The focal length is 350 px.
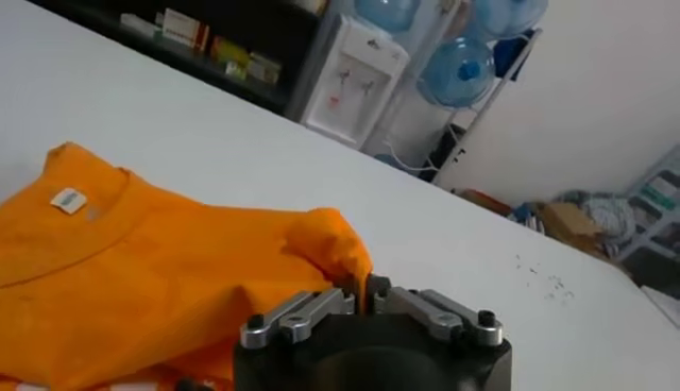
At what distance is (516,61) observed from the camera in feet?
4.506

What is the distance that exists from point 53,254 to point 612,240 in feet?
8.560

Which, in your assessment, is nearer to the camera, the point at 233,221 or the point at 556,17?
the point at 233,221

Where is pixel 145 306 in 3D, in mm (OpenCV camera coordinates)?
(-117, 63, 203)

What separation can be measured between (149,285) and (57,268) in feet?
0.161

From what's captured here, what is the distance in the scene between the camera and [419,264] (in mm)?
400

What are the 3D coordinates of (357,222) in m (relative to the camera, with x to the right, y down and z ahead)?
(0.017, 0.028, 0.406)

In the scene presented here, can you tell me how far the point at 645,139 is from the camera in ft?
6.574

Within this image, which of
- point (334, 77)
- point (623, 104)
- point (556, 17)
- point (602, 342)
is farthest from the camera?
point (623, 104)

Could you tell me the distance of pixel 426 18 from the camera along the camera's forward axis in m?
1.433

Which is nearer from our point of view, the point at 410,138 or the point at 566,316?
the point at 566,316

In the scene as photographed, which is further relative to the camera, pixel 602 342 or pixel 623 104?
pixel 623 104

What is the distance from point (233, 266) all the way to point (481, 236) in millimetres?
415

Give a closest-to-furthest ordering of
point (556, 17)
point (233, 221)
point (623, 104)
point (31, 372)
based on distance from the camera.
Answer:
point (31, 372), point (233, 221), point (556, 17), point (623, 104)

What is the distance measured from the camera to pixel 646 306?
62.9 cm

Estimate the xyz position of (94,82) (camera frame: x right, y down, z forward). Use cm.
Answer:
(-27.8, -12.9, 38.5)

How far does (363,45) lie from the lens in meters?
1.307

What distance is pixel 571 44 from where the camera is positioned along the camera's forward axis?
1698mm

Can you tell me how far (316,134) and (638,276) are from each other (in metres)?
2.677

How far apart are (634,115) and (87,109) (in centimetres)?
247.7

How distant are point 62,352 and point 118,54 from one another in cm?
42.2

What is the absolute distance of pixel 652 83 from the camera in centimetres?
182.3

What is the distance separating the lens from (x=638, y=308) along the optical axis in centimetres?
60.5
